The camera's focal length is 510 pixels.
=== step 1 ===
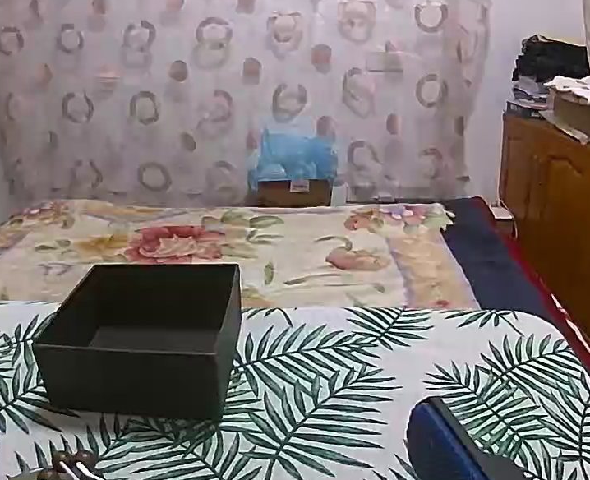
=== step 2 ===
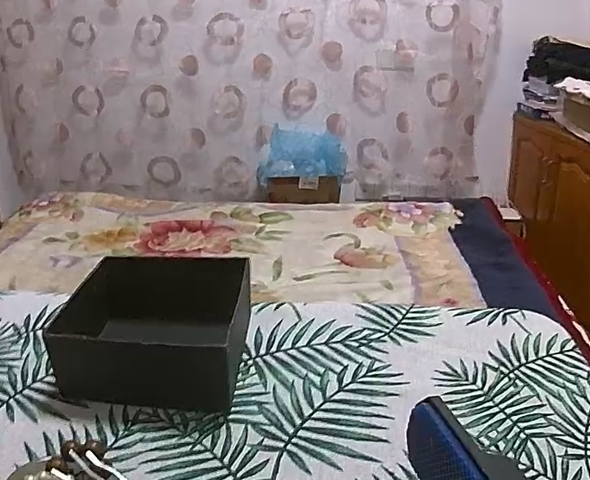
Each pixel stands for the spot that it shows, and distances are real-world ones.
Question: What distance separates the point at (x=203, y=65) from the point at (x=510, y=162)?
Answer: approx 4.8 ft

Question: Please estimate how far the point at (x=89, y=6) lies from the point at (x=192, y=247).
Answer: It comes to 4.6 ft.

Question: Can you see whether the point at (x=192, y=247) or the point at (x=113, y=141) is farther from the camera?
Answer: The point at (x=113, y=141), I'd say.

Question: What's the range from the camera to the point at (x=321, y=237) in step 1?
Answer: Approximately 4.5 ft.

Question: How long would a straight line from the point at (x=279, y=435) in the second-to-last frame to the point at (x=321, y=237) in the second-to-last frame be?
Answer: 3.5 ft or so.

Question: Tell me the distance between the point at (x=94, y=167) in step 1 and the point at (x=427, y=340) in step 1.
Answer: That's roughly 6.9 ft.

